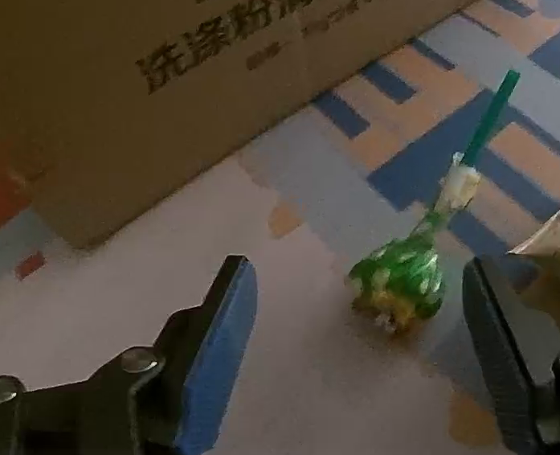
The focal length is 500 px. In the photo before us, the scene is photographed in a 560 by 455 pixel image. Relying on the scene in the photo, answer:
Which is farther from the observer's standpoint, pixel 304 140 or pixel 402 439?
pixel 304 140

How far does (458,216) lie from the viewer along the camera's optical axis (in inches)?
5.89

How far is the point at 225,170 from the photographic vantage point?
17.7 cm

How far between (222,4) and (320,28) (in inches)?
1.63

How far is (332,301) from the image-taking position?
14.7 centimetres

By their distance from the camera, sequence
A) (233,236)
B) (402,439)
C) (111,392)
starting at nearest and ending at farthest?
(111,392) → (402,439) → (233,236)

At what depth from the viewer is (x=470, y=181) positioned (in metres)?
0.117

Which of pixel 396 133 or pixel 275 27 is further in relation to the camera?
pixel 396 133

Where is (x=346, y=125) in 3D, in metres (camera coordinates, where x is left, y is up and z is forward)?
(-0.024, 0.037, 0.176)

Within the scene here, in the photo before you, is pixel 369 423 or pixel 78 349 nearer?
pixel 369 423

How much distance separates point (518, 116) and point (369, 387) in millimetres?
109

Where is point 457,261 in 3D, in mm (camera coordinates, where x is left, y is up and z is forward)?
(-53, -11, 143)

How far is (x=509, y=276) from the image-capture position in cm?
13.7

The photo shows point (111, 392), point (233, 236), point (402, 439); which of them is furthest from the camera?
point (233, 236)

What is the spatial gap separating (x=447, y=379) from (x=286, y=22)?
0.381 feet

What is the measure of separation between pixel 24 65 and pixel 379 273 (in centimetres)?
10.3

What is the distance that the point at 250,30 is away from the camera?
0.455 feet

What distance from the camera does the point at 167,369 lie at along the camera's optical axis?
0.085 meters

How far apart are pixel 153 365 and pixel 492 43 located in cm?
17.8

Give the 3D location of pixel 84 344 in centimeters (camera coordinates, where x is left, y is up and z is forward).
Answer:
(6.7, -4.1, 15.7)

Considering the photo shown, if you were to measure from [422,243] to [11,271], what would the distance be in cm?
15.5

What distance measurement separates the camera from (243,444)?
132 millimetres

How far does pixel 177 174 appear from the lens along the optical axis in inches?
6.65
